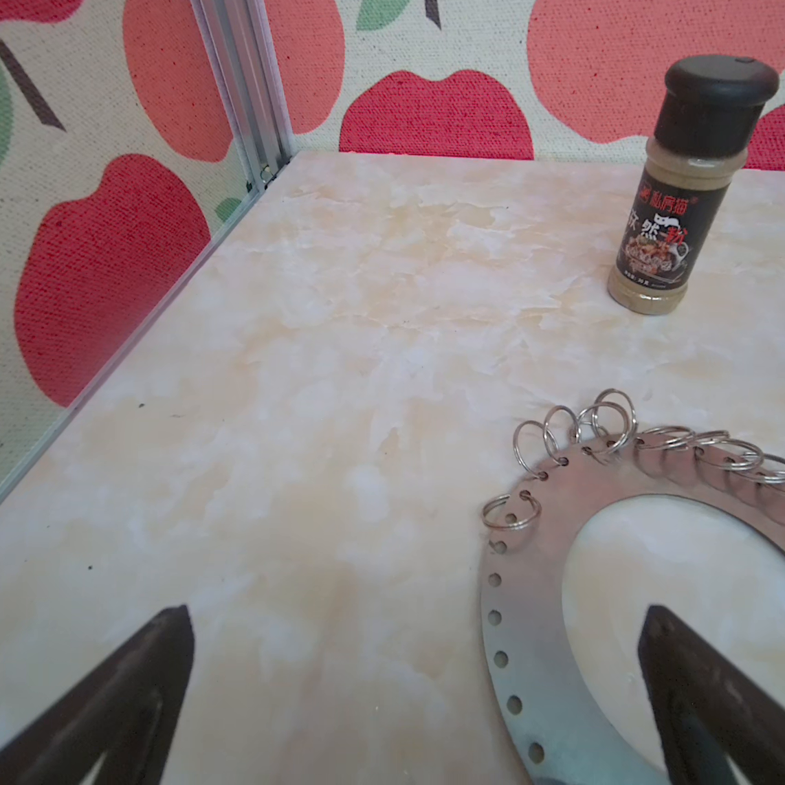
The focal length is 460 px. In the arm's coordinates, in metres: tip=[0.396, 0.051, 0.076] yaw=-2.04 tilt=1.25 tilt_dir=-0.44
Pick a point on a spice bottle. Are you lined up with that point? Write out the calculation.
Spice bottle: pixel (671, 196)
Spot straight below the gripper: (428, 707)
Error right in the image ≈ 0.121 m
Error up in the image ≈ 0.167 m
Image right, in the arm's axes = (cos(yaw), sin(yaw)) = (cos(-2.04), sin(-2.04)) = (-0.452, -0.892)
Image up, in the arm's axes = (-sin(yaw), cos(yaw)) = (0.892, -0.452)
Move = error right · image right + error up · image up = 0.121 · (-0.452, -0.892) + 0.167 · (0.892, -0.452) = (0.094, -0.183) m
Target = tip + move = (0.396, 0.051) + (0.094, -0.183) = (0.490, -0.132) m
Length of the move = √(0.094² + (-0.183)²) = 0.206 m
Lined up (within 0.02 m)? 0.206 ≥ 0.02, so no
